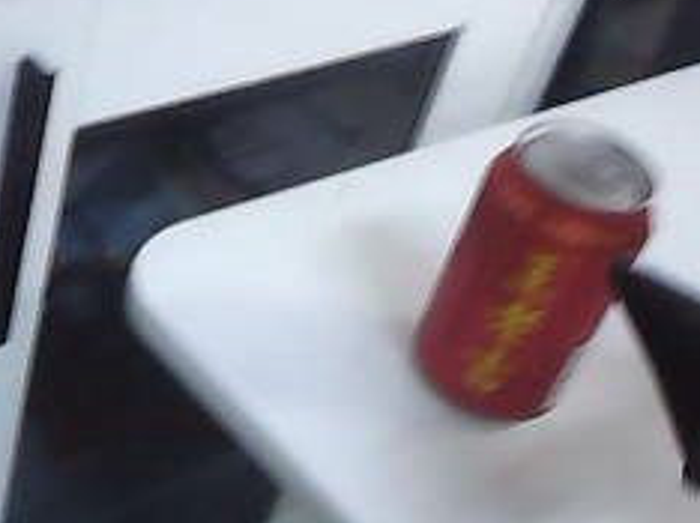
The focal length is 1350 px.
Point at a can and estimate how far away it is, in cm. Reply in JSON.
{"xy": [563, 213], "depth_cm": 48.5}
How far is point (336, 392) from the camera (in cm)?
55.8
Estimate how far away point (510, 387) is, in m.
0.542
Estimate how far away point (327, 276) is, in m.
0.613
